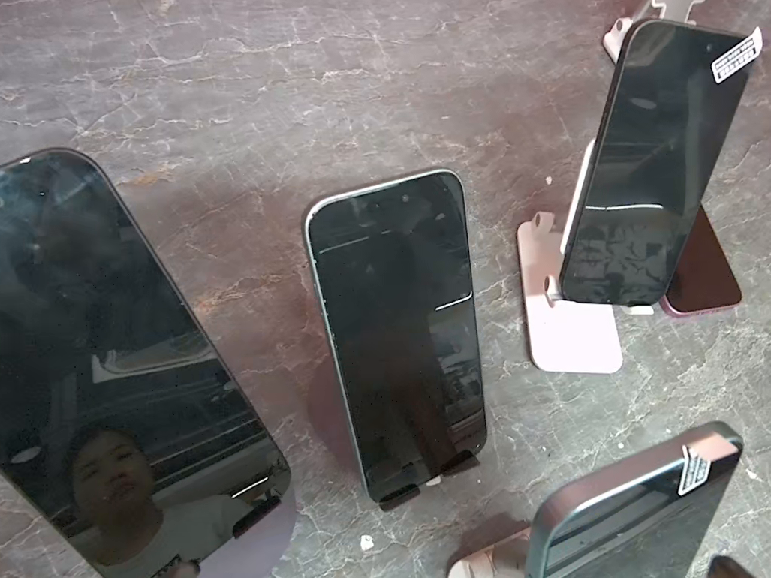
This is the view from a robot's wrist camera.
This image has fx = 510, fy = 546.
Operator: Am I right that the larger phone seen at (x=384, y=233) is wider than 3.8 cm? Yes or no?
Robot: yes
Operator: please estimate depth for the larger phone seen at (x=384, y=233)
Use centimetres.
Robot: around 20.6 cm
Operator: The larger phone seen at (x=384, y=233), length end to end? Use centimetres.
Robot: around 14.3 cm
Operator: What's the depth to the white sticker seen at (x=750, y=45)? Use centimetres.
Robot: around 25.1 cm
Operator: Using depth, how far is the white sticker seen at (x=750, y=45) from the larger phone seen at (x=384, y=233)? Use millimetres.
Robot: around 203 mm
